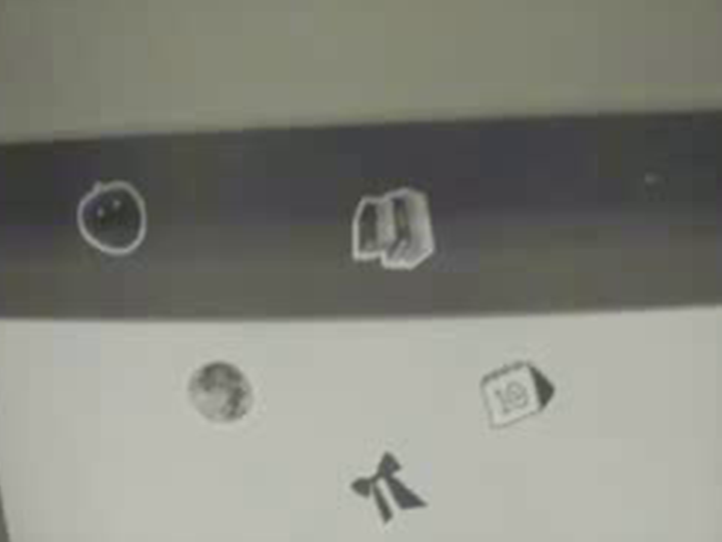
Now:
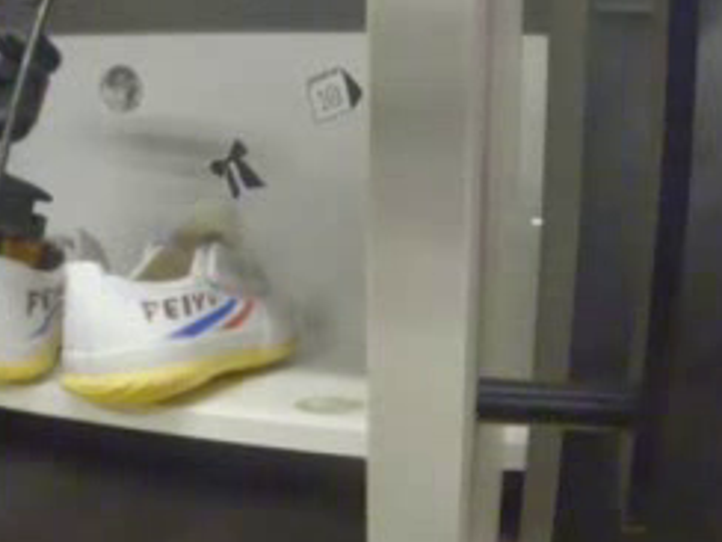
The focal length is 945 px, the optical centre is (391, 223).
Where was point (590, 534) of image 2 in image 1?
out of view
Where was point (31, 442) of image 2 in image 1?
out of view
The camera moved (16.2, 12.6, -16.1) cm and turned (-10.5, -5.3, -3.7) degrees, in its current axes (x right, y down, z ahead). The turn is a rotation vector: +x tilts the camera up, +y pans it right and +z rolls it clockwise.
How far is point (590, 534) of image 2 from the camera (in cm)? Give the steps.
Match in image 1: out of view, so can't triangulate
Depth ≈ 97.1 cm
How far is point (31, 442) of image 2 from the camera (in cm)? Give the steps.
Match in image 1: out of view, so can't triangulate
Depth ≈ 79.4 cm
